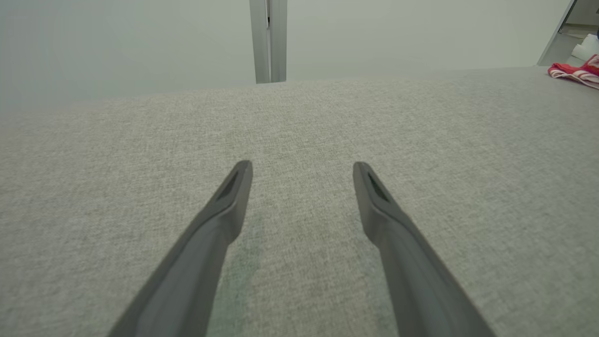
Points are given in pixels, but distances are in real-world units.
A straight line from pixel x=271, y=225 to pixel x=457, y=41 would be 0.821 m long.
The distance between the lens and pixel x=381, y=138 is 0.174 m.
Measured from the camera, pixel x=549, y=20 is 0.726 m away.
For pixel x=271, y=225 versus pixel x=397, y=147, the deeper object is pixel x=397, y=147.
In camera coordinates, pixel x=364, y=243 has a depth of 0.111 m.
The 3D distance between pixel x=43, y=203 and pixel x=364, y=243 comes to 0.165 m.
The camera sees pixel x=457, y=41 at a depth of 0.670 m.
Pixel x=43, y=203 sits 0.122 m from the camera.
